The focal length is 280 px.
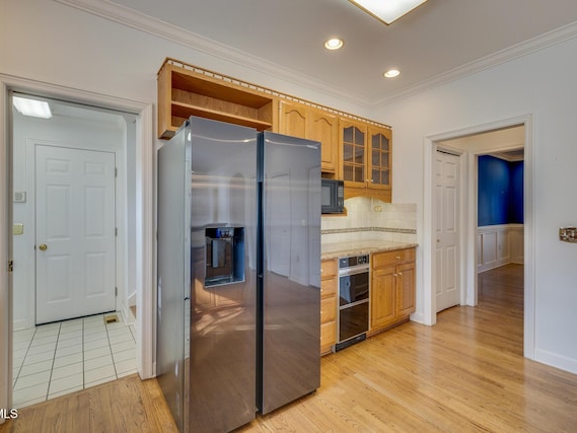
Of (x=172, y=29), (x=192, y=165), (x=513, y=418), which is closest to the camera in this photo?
(x=192, y=165)

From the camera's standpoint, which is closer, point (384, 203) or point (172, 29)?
point (172, 29)

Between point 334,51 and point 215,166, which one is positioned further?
point 334,51

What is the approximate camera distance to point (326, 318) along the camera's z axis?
2.58 m

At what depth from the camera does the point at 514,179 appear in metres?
7.09

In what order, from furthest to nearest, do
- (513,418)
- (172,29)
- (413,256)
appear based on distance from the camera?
(413,256) → (172,29) → (513,418)

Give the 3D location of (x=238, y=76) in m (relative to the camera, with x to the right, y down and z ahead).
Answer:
(-0.48, -1.36, 2.72)

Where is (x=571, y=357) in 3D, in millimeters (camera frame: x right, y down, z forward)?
(2396, 1192, 2365)

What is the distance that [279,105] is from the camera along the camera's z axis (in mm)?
2597

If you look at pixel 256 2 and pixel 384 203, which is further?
pixel 384 203

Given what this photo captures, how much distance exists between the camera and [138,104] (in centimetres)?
221

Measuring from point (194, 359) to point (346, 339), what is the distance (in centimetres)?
166

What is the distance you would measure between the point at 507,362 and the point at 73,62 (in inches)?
168

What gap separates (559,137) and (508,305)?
8.70 ft

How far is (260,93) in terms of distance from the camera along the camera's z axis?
2.48 metres

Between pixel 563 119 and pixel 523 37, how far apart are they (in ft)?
2.61

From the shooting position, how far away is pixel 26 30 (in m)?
1.84

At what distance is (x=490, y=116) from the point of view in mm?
2843

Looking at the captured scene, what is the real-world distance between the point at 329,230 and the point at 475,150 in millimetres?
2591

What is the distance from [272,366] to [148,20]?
9.04ft

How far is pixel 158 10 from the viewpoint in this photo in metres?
2.11

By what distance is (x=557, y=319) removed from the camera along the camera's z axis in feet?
8.02

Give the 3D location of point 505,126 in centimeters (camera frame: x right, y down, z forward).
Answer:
(214, -89, 275)
